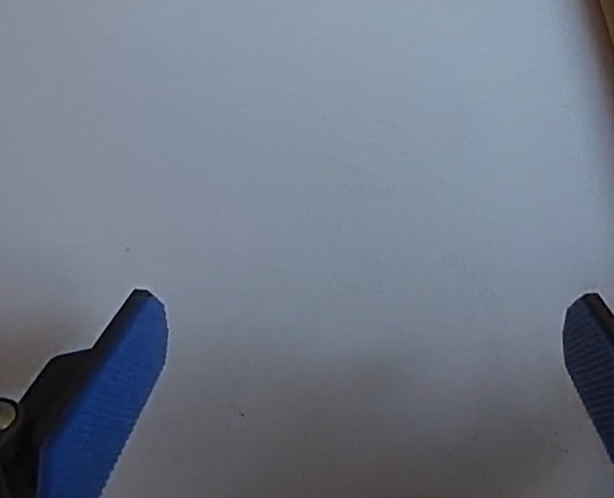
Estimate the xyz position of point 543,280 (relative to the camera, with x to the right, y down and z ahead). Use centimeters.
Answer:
(6.6, 1.0, 15.5)

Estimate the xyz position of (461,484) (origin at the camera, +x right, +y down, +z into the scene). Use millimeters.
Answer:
(39, 64, 144)

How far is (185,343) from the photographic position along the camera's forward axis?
6.24 inches

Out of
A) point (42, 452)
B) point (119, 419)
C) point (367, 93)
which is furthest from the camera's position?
point (367, 93)

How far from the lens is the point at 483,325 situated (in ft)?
0.503

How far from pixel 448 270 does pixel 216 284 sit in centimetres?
6.4

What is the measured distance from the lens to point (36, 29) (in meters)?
0.188

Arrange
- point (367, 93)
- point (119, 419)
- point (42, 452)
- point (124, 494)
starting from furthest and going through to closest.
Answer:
point (367, 93)
point (124, 494)
point (119, 419)
point (42, 452)

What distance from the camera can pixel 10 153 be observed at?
17.7 centimetres

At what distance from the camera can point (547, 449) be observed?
0.144 m

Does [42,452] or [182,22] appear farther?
[182,22]

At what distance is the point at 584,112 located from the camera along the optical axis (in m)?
0.166

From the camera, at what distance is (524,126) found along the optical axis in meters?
0.166

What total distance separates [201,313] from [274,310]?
0.020 m

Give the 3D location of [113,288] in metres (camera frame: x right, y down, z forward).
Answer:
(-0.056, 0.013, 0.163)

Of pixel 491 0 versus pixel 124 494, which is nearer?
pixel 124 494

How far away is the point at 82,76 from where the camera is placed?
18.1 centimetres

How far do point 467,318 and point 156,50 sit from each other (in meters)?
0.129

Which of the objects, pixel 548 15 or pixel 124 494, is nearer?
pixel 124 494

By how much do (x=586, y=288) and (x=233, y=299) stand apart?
0.324 ft

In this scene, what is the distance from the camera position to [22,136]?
17.8 centimetres

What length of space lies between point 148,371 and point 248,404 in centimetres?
4.4

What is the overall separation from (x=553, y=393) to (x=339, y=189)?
0.083 meters
